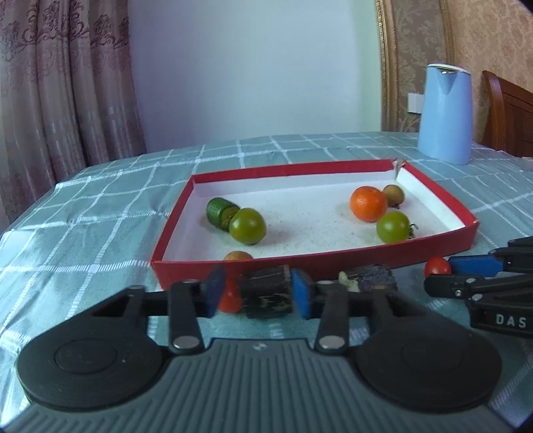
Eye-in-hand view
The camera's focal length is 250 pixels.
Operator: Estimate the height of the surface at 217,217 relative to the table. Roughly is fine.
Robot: roughly 23 millimetres
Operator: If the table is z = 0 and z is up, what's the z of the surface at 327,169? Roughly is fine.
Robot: roughly 25 millimetres
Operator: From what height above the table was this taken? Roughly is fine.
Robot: roughly 148 millimetres
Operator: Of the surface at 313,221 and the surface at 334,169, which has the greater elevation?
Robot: the surface at 334,169
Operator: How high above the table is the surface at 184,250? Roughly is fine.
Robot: roughly 0 millimetres
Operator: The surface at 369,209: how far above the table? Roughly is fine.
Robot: roughly 19 millimetres
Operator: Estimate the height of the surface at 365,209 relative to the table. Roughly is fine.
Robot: roughly 19 millimetres
